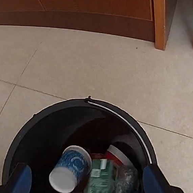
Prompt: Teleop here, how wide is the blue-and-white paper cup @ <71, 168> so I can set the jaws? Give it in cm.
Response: 5.9 cm.

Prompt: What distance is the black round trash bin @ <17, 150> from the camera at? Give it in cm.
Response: 32.7 cm.

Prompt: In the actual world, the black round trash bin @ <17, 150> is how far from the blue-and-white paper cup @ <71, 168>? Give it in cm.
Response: 11.2 cm.

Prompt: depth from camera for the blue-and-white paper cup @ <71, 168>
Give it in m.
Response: 0.383 m.

